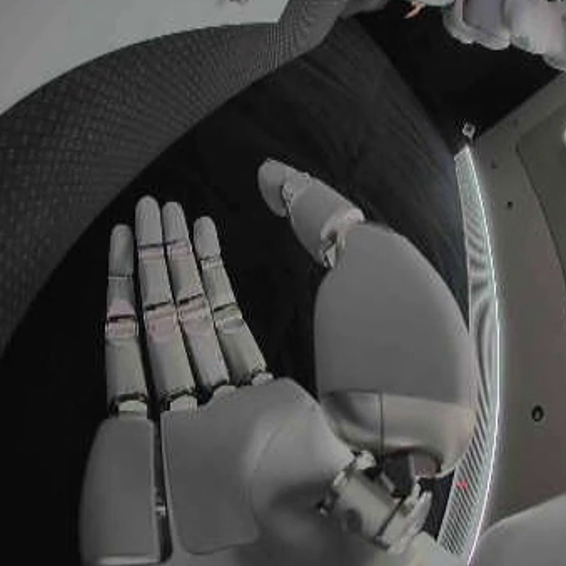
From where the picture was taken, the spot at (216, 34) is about 0.167 m away.
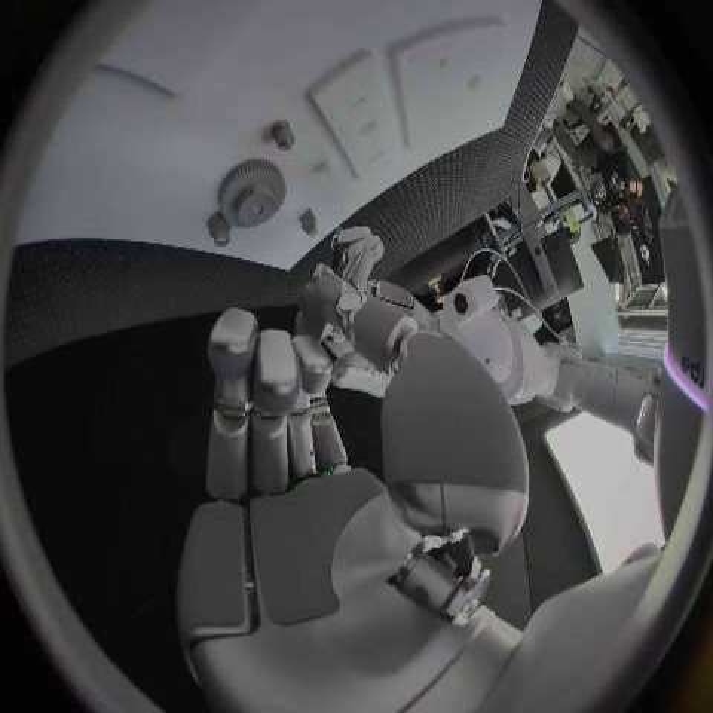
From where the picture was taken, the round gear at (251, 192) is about 0.129 m away.
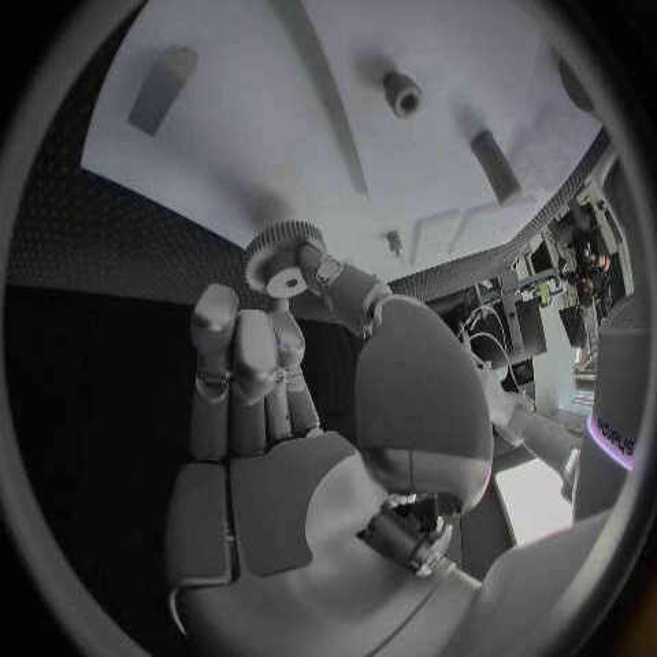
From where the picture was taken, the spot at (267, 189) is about 0.104 m away.
